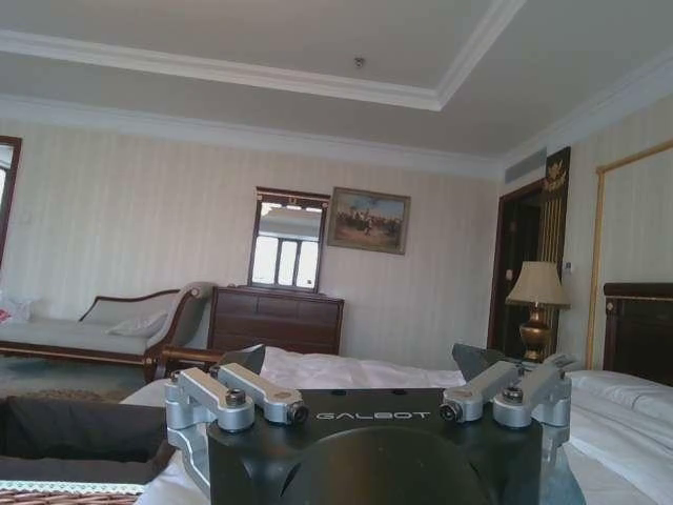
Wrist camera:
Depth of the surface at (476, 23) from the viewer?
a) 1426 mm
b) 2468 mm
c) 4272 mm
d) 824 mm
b
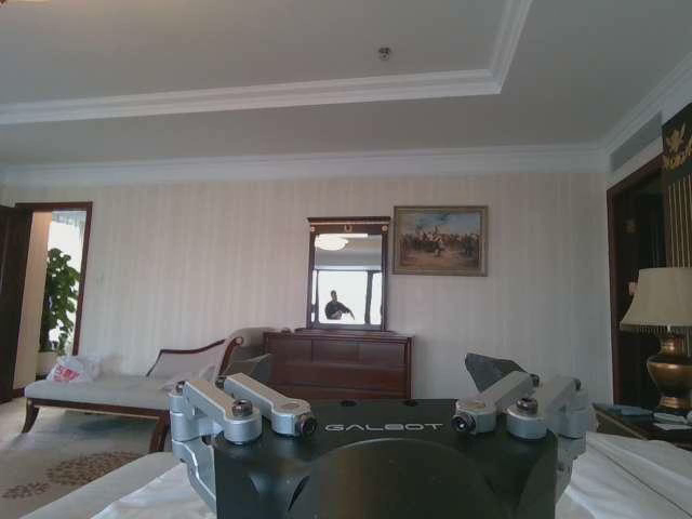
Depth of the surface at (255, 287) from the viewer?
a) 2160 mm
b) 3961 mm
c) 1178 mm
b
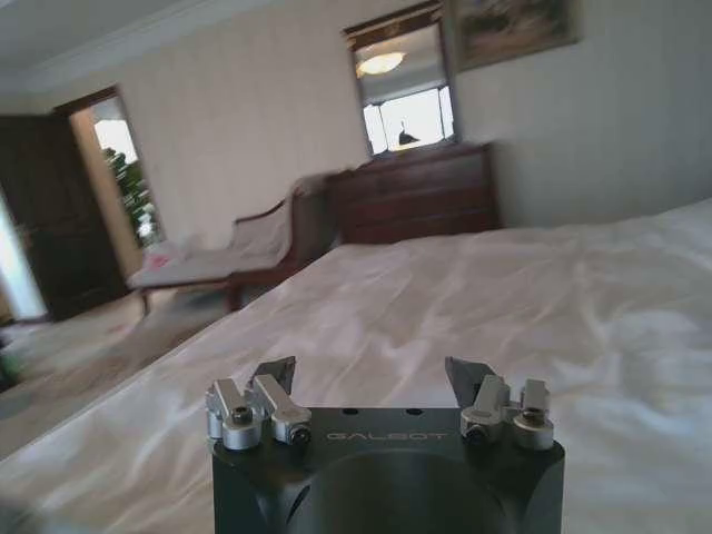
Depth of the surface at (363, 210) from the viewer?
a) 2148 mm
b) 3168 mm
b
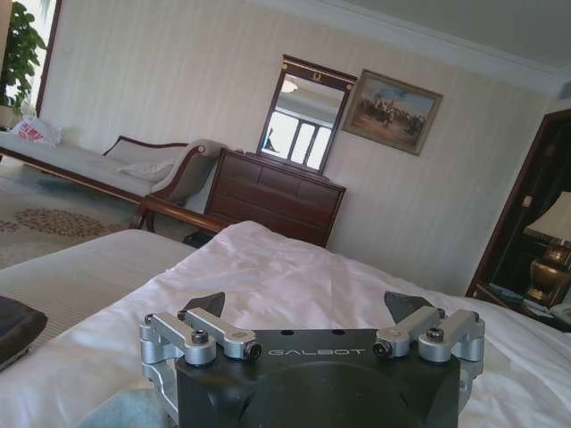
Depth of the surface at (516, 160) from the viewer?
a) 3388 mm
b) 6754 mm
a
